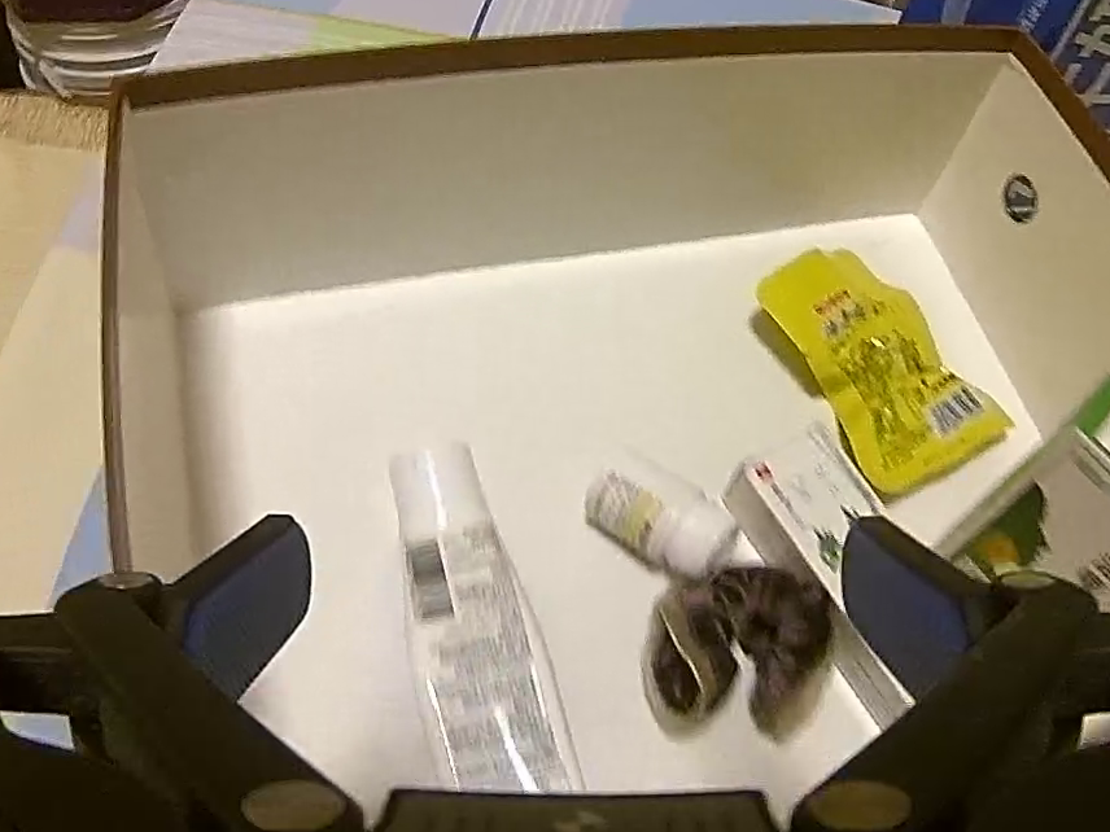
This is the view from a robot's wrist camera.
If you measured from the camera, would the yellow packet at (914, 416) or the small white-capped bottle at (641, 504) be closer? small white-capped bottle
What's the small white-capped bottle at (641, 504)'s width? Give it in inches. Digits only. 1.2
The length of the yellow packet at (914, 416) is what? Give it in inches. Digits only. 4.1
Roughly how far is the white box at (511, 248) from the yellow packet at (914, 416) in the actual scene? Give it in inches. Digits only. 6.8
